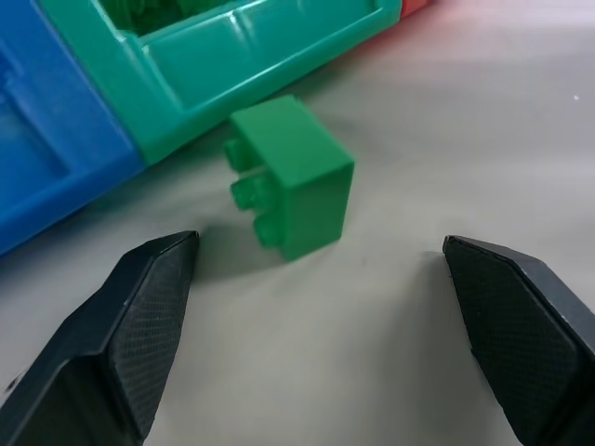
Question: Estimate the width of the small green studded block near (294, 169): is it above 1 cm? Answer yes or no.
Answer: yes

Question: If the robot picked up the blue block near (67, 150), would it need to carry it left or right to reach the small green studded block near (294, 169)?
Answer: right

